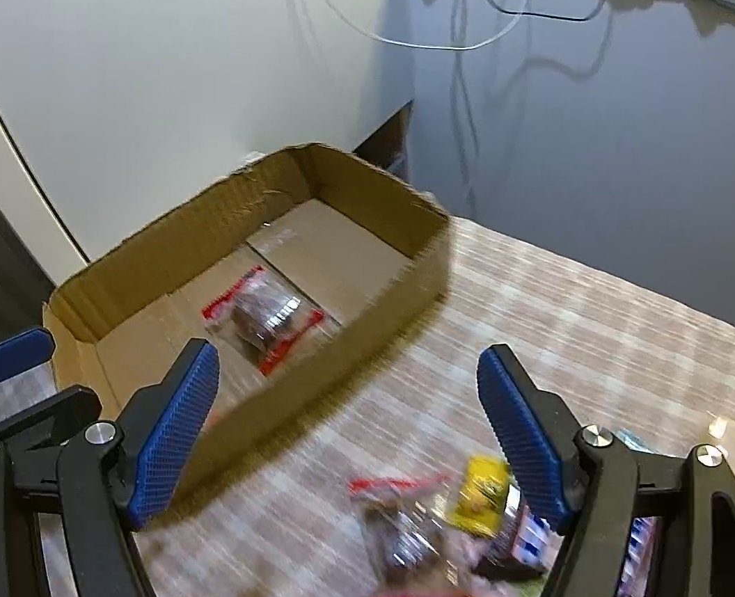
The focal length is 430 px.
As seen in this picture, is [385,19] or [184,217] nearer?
[184,217]

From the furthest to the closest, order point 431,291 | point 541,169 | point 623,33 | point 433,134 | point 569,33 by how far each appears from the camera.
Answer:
point 433,134 → point 541,169 → point 569,33 → point 623,33 → point 431,291

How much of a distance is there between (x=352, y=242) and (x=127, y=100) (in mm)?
244

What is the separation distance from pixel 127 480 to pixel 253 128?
470 mm

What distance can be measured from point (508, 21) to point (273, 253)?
20.47 inches

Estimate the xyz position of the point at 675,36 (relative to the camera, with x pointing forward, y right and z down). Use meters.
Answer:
(0.392, 0.437, -0.335)

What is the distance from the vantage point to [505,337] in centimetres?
27.7

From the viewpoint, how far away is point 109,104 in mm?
300

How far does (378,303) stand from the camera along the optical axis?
233 millimetres

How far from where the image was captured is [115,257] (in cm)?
28.1

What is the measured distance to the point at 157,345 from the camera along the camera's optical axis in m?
0.29

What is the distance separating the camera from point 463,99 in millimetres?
687

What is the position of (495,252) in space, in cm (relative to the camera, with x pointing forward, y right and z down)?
(32.3, 10.0, -3.4)

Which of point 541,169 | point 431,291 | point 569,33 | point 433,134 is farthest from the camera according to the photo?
point 433,134

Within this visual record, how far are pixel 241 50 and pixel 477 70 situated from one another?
41.9cm

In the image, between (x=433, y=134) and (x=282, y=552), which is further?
(x=433, y=134)

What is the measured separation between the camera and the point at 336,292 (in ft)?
1.01

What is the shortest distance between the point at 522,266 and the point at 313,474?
208mm

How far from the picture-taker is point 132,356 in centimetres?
28.7

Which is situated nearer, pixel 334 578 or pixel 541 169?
pixel 334 578

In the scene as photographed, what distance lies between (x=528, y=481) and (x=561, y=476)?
0.50 inches

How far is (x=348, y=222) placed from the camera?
353 millimetres

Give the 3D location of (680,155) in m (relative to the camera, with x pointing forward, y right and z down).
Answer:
(0.512, 0.496, -0.200)
